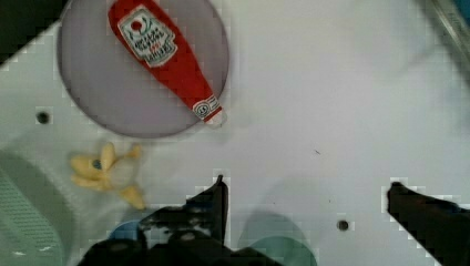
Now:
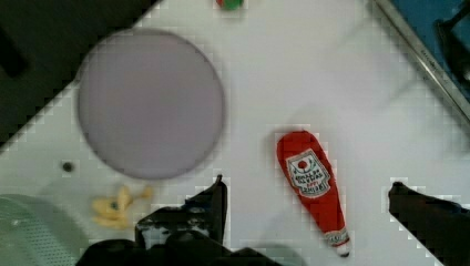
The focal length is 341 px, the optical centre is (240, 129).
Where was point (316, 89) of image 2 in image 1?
[317, 129]
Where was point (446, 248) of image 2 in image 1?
on the gripper
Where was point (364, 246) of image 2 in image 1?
out of view
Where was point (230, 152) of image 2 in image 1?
hidden
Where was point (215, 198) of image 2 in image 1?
on the gripper
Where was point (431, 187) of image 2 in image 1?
hidden
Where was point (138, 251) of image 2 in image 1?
on the gripper
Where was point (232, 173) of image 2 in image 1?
hidden
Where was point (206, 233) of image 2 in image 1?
on the gripper
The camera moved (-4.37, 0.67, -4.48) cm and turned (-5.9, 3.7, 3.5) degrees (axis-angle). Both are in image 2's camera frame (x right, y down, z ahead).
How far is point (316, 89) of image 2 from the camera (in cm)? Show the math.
Same point in image 1: (317, 129)
Lens distortion: small
With the camera's turn undone = (317, 129) rotated by (5.9, -3.7, -3.5) degrees = (293, 90)
Disparity in x = 293 - 316 = -23 px
Pixels from centre = 293 - 240 = 53 px
Depth = (focal length * move right - pixels from centre * move ahead) / disparity = (341 * (-4.37) - 53 * (-4.48)) / (-23) = (-1490.17 - (-237.44)) / (-23) = -1252.73 / (-23) = 54.5 cm
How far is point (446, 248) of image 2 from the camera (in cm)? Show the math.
Same point in image 1: it moves with the camera, so can't triangulate
Depth by eye: about 12.6 cm
